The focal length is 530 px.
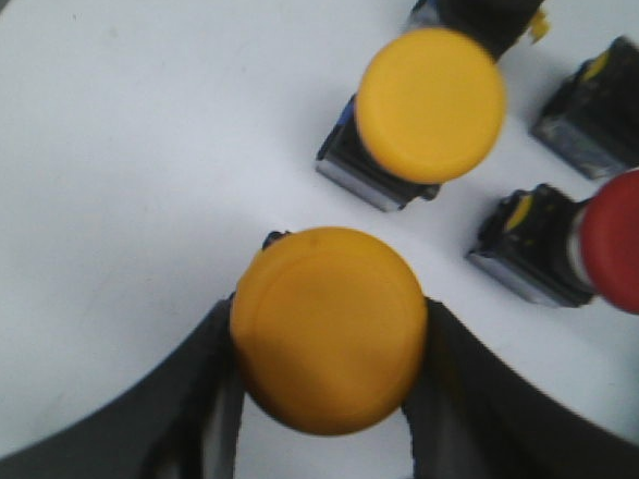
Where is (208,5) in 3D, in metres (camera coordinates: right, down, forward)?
(-0.042, -0.089, 0.201)

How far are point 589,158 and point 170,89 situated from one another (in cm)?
16.1

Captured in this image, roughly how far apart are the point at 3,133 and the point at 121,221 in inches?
2.00

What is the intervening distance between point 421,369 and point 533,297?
103mm

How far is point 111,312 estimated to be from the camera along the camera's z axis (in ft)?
0.635

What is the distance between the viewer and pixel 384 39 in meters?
0.209

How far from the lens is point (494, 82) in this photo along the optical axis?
0.439 feet

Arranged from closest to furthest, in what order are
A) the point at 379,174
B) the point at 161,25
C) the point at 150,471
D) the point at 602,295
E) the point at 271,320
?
the point at 150,471
the point at 271,320
the point at 602,295
the point at 379,174
the point at 161,25

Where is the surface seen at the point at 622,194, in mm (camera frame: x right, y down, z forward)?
(78, -12, 138)

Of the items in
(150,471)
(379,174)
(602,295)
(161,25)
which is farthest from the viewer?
(161,25)

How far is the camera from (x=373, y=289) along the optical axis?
111 mm

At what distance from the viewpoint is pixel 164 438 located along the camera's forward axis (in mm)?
69

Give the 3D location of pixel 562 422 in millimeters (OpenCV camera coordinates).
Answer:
(34, 26, 76)

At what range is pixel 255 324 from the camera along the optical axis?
0.110 meters

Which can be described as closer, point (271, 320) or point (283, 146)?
point (271, 320)

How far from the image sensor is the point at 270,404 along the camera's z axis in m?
0.109

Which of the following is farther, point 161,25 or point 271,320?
point 161,25

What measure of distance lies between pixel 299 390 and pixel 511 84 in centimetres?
16.4

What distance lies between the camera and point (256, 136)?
0.663ft

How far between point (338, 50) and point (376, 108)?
0.088m

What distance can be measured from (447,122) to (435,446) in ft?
0.246

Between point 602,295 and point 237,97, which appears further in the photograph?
point 237,97

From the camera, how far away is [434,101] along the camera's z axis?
0.433 ft
